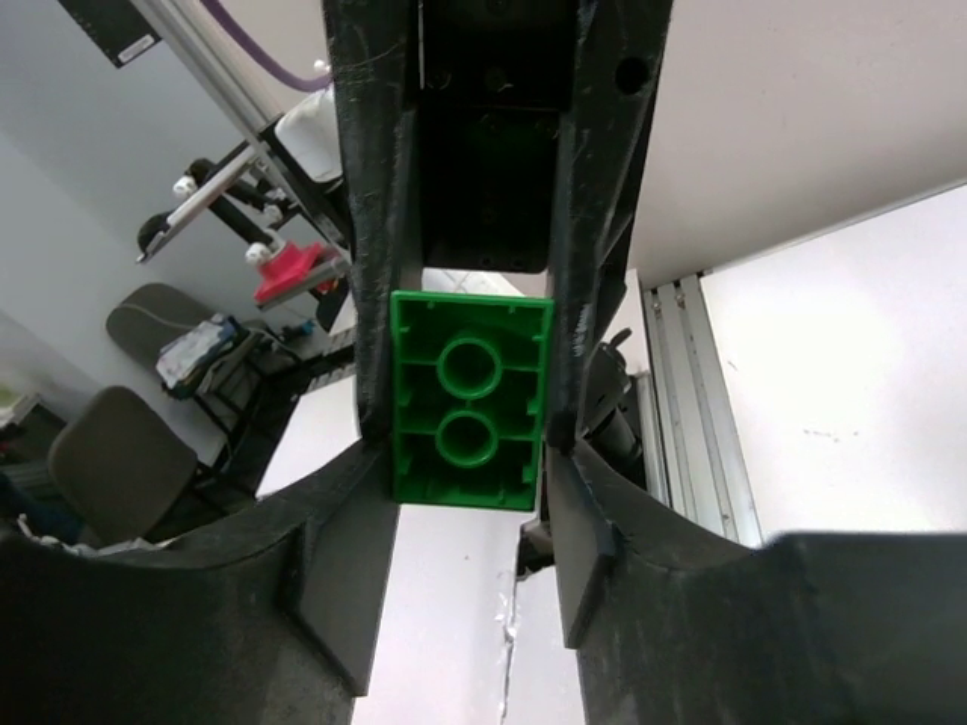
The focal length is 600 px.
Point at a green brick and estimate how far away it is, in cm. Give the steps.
Position in the image: (469, 351)
Edge pixels: (396, 396), (543, 405)
Size in pixels = √((543 - 396)² + (405 - 396)²) = 147 px
Physical size ≈ 3.0 cm
Distance = focal length · physical size / size in pixels = 600 · 3.0 / 147 = 12.2 cm
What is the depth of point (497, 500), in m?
0.130
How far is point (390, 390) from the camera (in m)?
0.121
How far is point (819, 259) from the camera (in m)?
0.627
